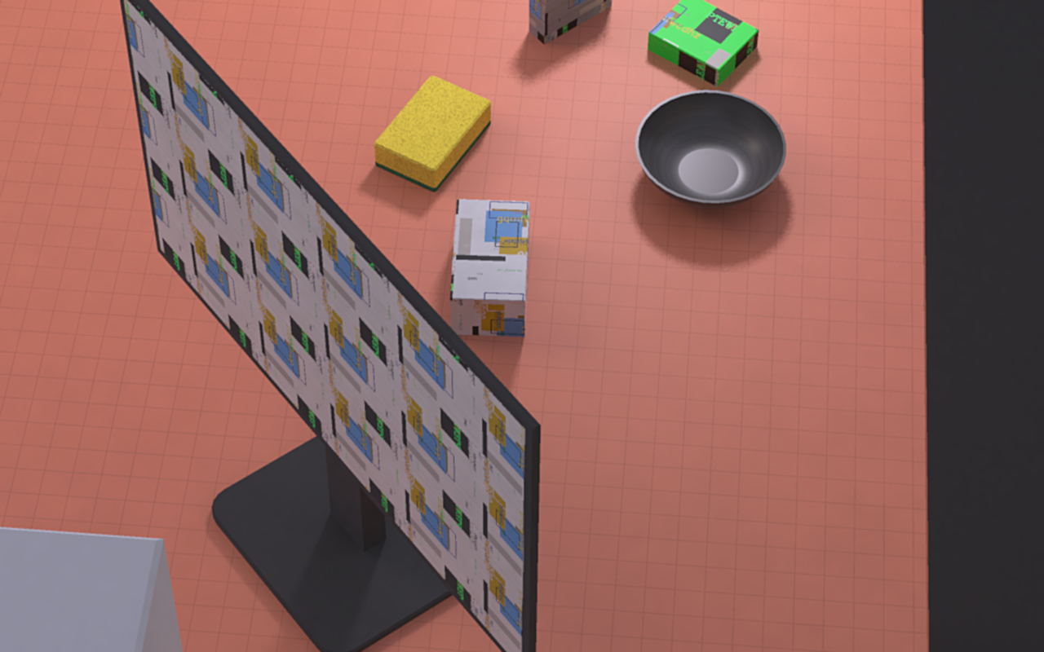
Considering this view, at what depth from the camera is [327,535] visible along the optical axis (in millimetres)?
2583

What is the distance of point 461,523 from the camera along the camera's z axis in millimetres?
2278

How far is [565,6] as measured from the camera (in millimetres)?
2965

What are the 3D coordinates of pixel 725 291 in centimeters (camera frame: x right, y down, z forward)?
(20.3, -3.5, 277.9)

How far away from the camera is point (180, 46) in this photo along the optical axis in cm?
228.8

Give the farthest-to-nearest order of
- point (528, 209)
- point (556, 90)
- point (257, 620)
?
point (556, 90), point (528, 209), point (257, 620)

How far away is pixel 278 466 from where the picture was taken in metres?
2.631

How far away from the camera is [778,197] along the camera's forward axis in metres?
2.856

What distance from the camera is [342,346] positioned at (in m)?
2.312

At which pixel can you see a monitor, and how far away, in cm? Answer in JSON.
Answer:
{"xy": [342, 376], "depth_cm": 235.0}

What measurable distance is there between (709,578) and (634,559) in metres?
0.072

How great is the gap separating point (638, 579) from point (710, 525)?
9.2 centimetres

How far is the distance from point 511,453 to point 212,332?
70.8cm

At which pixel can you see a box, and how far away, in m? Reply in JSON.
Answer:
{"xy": [703, 40], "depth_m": 2.955}

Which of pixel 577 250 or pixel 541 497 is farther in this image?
pixel 577 250

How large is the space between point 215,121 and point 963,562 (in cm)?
158.4

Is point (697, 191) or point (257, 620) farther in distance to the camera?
point (697, 191)

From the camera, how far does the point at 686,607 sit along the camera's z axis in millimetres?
2549

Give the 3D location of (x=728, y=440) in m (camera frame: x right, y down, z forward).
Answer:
(0.198, 0.110, 2.665)
